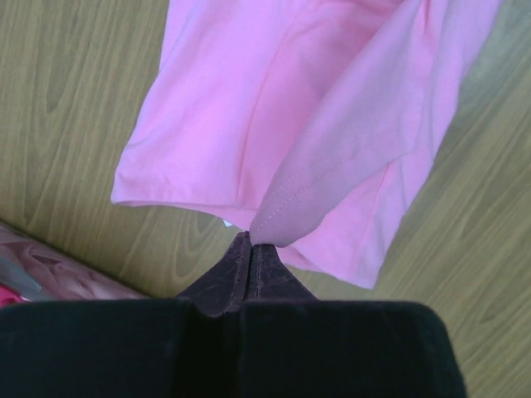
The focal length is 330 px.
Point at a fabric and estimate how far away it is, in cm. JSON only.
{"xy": [295, 116], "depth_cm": 25.4}
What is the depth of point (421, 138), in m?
0.218
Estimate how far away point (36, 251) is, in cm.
29.5
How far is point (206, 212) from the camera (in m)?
0.304
